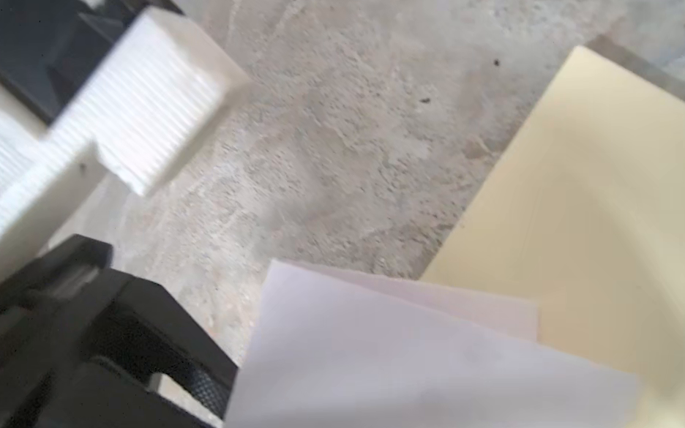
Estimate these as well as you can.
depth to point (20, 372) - 9.8 cm
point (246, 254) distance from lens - 25.0 cm
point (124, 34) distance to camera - 8.4 cm
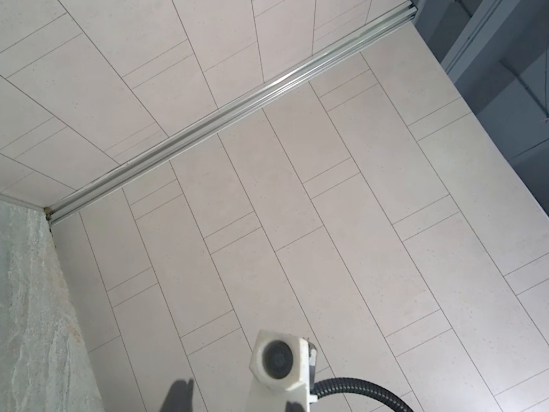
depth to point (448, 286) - 76.9 cm
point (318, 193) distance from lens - 81.1 cm
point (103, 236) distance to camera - 80.7 cm
